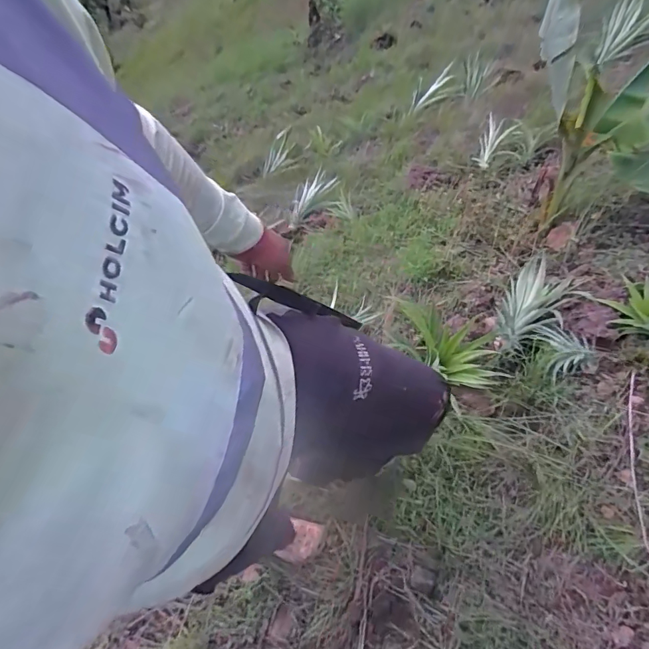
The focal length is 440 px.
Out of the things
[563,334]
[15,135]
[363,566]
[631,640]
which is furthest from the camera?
[563,334]

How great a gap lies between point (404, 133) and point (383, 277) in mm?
1320

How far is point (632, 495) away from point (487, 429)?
1.099 ft

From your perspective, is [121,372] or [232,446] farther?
[232,446]

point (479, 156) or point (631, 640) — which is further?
point (479, 156)

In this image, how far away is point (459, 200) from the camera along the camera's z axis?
1.935 meters

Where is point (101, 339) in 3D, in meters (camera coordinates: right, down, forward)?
(-0.105, 0.007, 0.222)

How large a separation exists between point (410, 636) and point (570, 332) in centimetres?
86.5

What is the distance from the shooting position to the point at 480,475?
1.089 meters

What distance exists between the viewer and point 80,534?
21.6cm

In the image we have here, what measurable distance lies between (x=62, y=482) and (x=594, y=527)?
3.424 feet

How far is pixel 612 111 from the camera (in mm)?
1280

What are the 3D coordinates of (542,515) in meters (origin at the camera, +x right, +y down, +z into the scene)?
(0.498, 0.434, 0.935)

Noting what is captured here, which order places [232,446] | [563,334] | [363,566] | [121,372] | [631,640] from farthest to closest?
1. [563,334]
2. [363,566]
3. [631,640]
4. [232,446]
5. [121,372]

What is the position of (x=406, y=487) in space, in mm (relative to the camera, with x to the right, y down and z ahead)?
(229, 445, 1166)

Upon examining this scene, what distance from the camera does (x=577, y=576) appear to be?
880mm

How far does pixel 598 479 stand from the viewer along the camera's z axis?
93.3 centimetres

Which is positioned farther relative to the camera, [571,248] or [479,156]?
[479,156]

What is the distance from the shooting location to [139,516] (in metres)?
0.244

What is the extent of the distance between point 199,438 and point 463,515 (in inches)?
37.39

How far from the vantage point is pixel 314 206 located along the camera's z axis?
2.438 metres

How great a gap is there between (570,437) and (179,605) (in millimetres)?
1107

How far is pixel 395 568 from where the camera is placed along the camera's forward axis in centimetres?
103.6
